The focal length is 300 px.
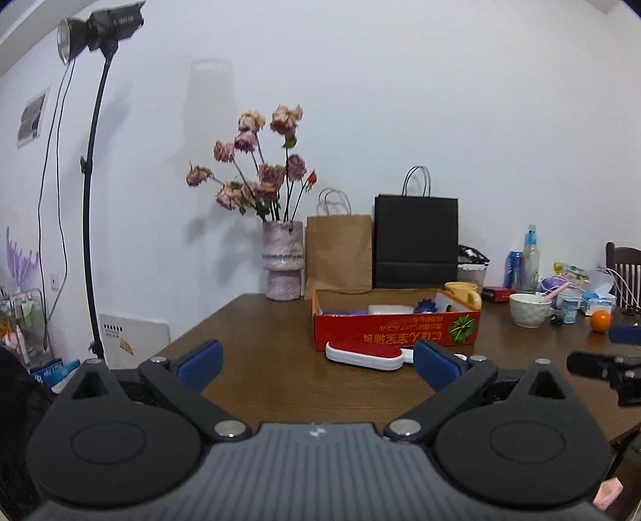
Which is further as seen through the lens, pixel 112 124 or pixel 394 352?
pixel 112 124

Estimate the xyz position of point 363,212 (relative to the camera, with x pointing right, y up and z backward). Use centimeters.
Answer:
(14.7, 18.1, -96.8)

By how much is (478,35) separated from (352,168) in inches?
33.53

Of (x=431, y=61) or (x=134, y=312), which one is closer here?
(x=431, y=61)

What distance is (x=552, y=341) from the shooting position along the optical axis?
500 mm

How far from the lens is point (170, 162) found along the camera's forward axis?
1005 mm

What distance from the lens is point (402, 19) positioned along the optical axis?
0.847m

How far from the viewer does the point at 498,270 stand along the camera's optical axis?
947 millimetres

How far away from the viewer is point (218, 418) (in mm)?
62

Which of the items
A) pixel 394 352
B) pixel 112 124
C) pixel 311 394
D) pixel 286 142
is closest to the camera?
pixel 311 394

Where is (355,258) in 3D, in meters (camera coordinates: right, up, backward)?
(0.111, 0.028, -0.913)

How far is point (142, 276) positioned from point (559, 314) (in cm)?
146.8

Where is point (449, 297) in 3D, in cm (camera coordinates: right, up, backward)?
(31.7, -7.2, -67.7)

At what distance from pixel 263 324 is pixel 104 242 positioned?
0.949 meters

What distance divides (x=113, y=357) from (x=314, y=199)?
1179 mm

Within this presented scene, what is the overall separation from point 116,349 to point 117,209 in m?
0.642

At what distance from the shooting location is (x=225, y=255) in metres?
1.032

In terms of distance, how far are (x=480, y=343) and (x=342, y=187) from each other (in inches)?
25.56

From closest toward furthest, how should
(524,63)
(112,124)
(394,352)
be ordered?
(394,352)
(524,63)
(112,124)

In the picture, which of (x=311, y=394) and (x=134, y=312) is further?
(x=134, y=312)

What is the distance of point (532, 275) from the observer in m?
0.844

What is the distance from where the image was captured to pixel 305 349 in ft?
1.768

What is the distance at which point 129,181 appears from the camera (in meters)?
1.031
